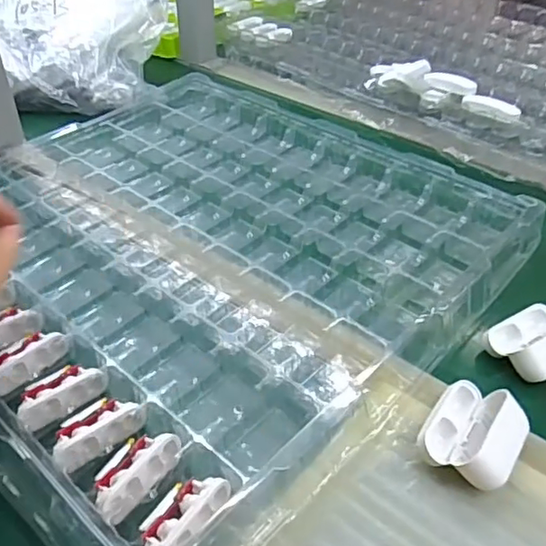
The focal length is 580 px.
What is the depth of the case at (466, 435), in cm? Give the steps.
Edge pixels: (509, 391), (464, 478)
Actual span ≈ 6.1 cm
Span in the image = √((509 − 464)² + (478 − 391)²) = 98 px
Distance from the camera = focal length × actual span ÷ span in the image = 580 × 6.1 ÷ 98 = 36.1 cm
